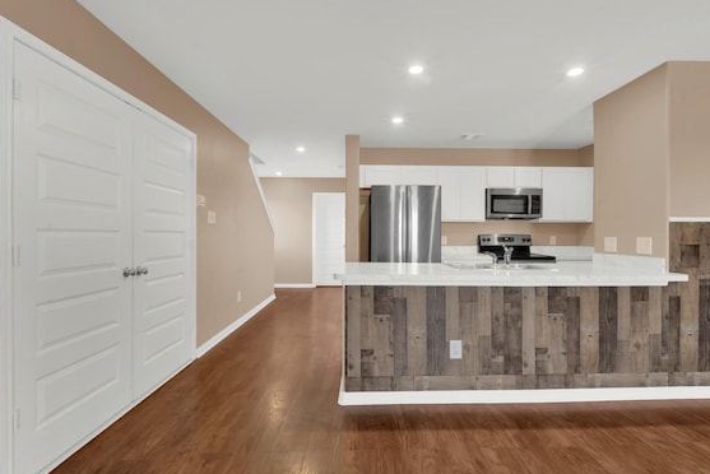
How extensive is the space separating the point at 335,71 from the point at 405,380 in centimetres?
232

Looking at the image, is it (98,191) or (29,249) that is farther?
(98,191)

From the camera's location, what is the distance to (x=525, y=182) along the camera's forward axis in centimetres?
480

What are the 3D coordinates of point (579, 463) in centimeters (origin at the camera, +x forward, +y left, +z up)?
(190, -115, -116)

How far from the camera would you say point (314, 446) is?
2118mm

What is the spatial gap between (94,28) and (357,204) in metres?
2.93

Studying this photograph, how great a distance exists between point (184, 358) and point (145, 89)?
220 cm

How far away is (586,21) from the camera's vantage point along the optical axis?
2.19m

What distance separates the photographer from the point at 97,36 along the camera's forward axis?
234 centimetres

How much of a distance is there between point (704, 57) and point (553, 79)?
94 cm

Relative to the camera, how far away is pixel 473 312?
268 centimetres

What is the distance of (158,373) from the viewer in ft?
9.72

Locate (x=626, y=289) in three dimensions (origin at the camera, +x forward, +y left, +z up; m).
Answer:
(2.68, -1.96, -0.38)

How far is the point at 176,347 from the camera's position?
3.26 metres

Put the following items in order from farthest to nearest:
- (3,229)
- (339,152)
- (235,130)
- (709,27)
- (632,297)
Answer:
(339,152) > (235,130) > (632,297) > (709,27) > (3,229)

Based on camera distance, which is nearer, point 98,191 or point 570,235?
point 98,191

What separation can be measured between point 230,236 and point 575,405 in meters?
3.80

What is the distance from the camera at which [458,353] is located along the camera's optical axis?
8.74 ft

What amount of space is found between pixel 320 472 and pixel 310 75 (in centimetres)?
266

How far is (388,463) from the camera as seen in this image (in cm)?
194

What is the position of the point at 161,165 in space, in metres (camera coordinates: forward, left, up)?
(3.00, 1.47, 0.55)

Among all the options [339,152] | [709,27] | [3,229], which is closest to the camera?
[3,229]
